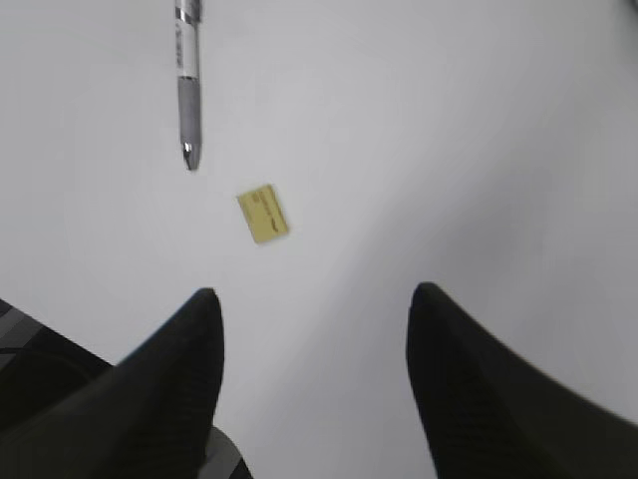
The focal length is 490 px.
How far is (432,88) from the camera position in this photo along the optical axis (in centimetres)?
29.5

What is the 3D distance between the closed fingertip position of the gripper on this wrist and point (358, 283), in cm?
19.1

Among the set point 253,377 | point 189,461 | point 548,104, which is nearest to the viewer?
point 189,461

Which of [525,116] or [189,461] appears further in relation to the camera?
[525,116]

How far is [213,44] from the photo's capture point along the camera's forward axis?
0.30m

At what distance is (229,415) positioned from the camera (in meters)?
0.32

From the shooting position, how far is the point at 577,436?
0.206 ft

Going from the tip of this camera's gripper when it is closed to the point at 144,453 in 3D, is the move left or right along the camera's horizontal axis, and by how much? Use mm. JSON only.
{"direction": "left", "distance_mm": 24}

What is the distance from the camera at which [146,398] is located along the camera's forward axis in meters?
0.07

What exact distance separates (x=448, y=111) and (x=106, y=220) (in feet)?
0.73

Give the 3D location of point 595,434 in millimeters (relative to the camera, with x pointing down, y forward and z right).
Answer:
(27, 63, 35)

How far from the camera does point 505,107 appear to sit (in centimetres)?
29.5

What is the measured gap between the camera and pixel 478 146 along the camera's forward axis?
29.8 cm

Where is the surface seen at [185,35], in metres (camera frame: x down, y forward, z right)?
(-0.111, 0.295, -0.081)

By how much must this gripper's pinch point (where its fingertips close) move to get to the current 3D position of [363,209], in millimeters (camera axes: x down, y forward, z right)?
(-33, 183, 27)

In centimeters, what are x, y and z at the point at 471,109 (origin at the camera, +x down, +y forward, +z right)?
(-6.7, 29.6, 9.0)

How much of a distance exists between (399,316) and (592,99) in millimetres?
175

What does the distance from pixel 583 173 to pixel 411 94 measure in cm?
11.5

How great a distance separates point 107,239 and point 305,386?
158mm

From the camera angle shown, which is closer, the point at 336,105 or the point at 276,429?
the point at 336,105

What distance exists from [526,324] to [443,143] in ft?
0.41

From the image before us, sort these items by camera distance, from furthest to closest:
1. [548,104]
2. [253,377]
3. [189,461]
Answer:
[253,377] > [548,104] > [189,461]

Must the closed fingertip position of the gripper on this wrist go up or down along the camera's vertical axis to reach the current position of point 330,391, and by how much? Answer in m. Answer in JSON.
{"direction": "down", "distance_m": 0.085}

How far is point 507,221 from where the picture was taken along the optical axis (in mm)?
302

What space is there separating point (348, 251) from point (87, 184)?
169mm

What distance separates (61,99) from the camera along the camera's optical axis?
30.4 cm

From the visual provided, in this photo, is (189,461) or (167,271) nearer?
(189,461)
